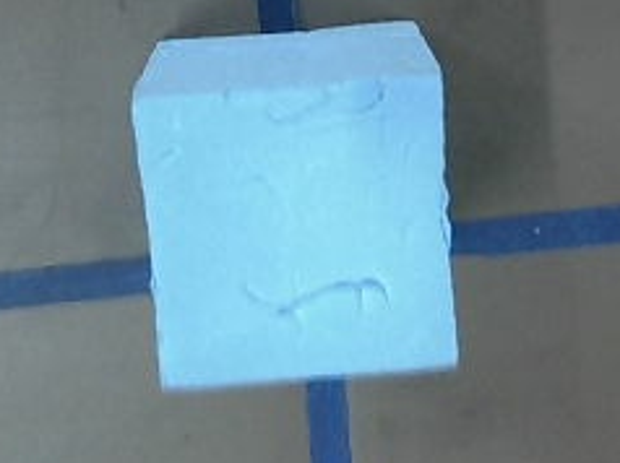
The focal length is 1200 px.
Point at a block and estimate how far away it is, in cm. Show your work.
Position in the image: (287, 146)
Edges: (146, 217), (447, 193)
Size in the image = √((447 − 146)² + (217 − 193)²) = 302 px
Physical size ≈ 5.8 cm
Depth = focal length × physical size / size in the image = 1200 × 5.8 / 302 = 23.0 cm
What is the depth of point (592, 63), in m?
0.284
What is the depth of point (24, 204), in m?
0.293
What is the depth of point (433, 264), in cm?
23.5
